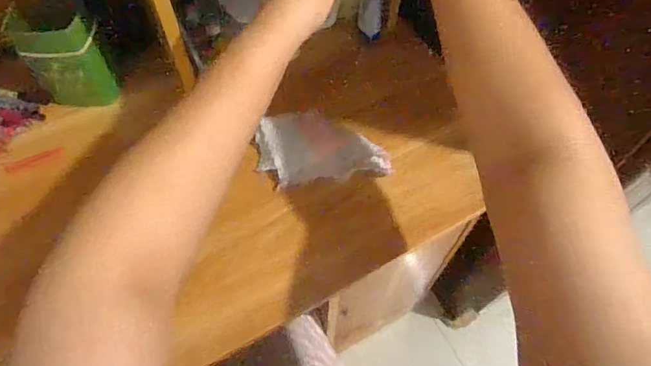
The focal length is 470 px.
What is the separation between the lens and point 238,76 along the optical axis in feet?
1.184

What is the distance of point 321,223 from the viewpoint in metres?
0.556

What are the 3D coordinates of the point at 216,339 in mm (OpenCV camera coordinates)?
(-111, 159, 488)

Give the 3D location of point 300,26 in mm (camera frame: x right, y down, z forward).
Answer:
(-21, -130, 386)

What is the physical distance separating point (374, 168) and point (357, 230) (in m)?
0.080

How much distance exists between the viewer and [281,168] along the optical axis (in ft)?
1.879

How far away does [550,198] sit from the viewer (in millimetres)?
359

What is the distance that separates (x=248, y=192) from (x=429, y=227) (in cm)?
21.4

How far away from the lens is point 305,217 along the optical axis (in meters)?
0.558

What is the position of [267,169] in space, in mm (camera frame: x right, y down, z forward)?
(-71, -17, 577)

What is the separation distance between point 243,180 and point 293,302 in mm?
155

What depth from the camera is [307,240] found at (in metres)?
0.547

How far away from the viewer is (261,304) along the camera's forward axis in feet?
1.695

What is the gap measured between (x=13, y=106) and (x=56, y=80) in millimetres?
84

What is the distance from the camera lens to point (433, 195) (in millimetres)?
553

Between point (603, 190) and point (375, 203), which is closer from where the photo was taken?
point (603, 190)

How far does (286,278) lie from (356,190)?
0.133 m

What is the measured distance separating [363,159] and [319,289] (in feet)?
0.542

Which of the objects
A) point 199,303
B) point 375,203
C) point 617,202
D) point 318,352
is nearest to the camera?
point 617,202

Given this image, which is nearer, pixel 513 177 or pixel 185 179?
pixel 185 179

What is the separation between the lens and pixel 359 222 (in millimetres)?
556

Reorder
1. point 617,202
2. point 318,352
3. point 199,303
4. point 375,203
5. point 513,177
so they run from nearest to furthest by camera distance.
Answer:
point 617,202
point 513,177
point 199,303
point 375,203
point 318,352

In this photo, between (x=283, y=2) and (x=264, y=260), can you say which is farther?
(x=264, y=260)
